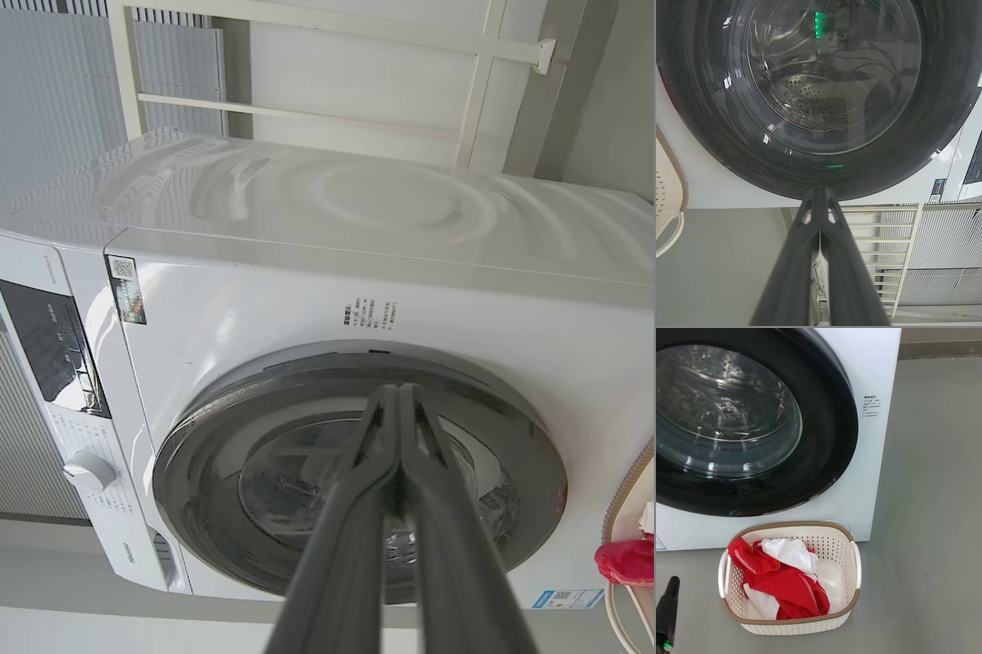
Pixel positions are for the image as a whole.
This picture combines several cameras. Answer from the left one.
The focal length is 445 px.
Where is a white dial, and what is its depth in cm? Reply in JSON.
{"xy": [88, 472], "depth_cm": 53.4}
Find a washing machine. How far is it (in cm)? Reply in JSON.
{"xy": [440, 273], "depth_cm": 42.4}
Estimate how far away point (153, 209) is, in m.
0.47
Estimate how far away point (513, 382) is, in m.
0.45
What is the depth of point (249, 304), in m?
0.41
